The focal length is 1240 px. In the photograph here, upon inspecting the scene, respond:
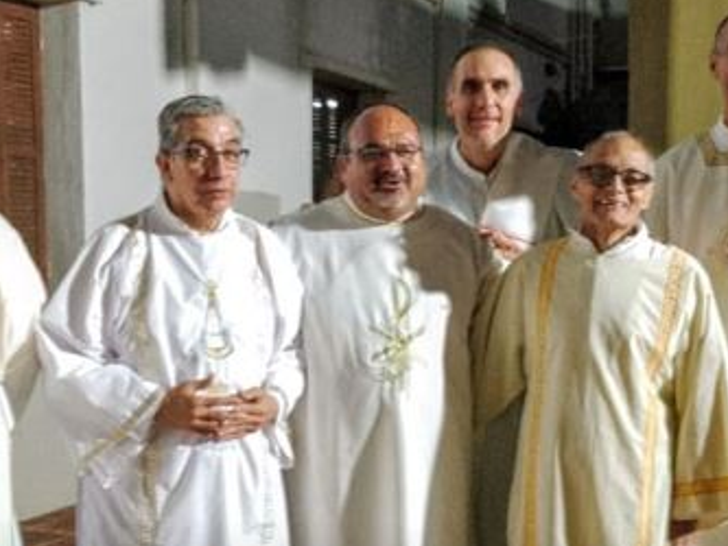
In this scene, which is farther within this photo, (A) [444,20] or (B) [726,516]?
(A) [444,20]

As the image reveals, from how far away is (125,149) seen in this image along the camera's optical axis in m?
6.99

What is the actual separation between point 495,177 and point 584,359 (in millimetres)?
816

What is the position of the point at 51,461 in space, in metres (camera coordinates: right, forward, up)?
(-1.59, 6.26, -0.96)

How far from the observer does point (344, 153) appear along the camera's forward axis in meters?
3.51

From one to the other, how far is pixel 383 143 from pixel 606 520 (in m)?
1.12

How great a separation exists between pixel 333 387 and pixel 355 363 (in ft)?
0.29

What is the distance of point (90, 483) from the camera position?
307cm

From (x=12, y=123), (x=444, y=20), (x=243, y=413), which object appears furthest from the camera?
(x=444, y=20)

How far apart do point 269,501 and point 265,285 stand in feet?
1.80

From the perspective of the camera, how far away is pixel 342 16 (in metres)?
9.81

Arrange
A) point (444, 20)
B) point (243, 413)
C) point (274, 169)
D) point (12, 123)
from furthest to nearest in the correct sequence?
point (444, 20) > point (274, 169) > point (12, 123) > point (243, 413)

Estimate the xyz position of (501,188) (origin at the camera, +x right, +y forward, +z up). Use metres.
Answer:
(0.41, 3.69, 0.25)

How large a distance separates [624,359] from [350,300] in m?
0.75

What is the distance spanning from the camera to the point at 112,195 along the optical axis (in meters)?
6.88

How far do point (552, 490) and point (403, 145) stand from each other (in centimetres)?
97

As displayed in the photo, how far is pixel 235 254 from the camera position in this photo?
3.11 meters

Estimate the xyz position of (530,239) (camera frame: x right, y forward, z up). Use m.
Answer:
(0.49, 3.67, 0.10)

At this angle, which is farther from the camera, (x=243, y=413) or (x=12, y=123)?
(x=12, y=123)

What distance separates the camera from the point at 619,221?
3076 mm

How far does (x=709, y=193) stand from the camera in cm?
353

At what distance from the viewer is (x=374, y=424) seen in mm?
3293

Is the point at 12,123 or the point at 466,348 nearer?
the point at 466,348
